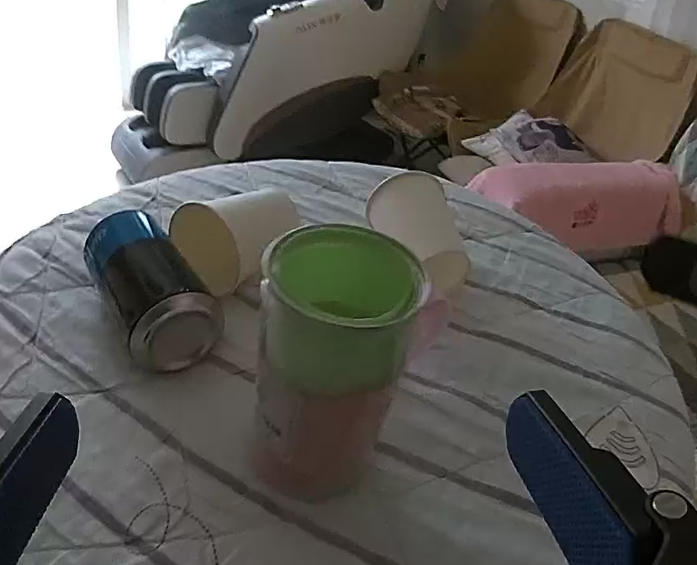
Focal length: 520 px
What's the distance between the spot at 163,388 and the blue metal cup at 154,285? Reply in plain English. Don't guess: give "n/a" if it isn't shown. The distance is about 67 mm.
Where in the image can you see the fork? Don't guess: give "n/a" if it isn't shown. n/a
